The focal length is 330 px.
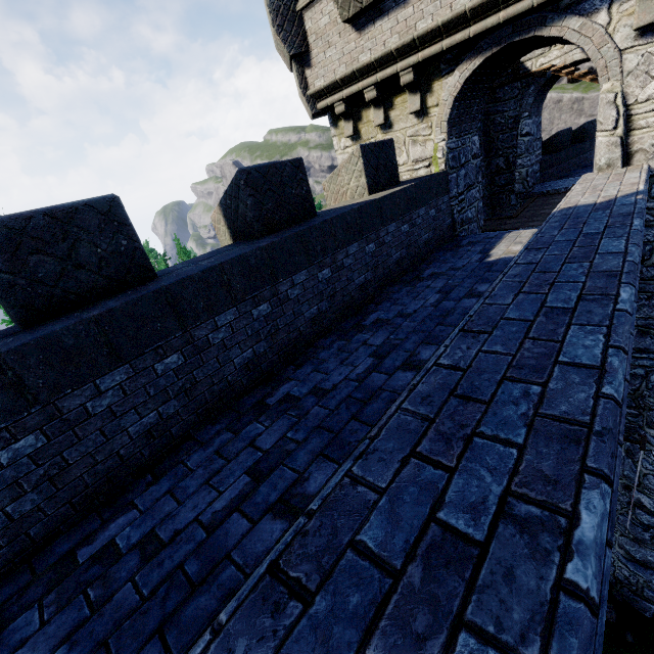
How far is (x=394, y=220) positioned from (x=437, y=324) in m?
2.75

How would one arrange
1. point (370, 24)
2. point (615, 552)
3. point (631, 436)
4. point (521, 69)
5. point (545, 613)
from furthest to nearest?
point (521, 69) > point (615, 552) > point (631, 436) > point (370, 24) > point (545, 613)

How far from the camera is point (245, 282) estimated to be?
4.14m

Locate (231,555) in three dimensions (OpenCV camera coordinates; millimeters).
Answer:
(-701, 1677, 2400)

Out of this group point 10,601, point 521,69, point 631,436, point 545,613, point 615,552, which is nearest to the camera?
point 545,613

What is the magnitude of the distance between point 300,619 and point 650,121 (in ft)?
28.4

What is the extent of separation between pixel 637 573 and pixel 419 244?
10789mm

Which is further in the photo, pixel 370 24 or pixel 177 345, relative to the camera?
pixel 370 24

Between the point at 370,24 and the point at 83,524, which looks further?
the point at 370,24

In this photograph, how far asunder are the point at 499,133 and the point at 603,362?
1558 cm

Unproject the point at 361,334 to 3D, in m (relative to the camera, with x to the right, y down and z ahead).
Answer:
(0.53, 0.12, 5.02)

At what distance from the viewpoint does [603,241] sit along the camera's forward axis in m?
3.19

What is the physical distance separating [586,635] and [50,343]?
366cm

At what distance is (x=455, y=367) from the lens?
201 cm

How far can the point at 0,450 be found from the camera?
2.63 meters

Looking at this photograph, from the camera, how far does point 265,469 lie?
308 cm

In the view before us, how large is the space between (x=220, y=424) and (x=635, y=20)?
8.73 metres

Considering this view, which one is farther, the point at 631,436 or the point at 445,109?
the point at 631,436

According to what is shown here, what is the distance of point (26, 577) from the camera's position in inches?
105

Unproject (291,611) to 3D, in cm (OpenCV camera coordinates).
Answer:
(-12, 93, 107)

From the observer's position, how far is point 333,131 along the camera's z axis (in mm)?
9656

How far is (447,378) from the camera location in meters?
1.94

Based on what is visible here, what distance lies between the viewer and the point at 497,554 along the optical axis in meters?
1.07
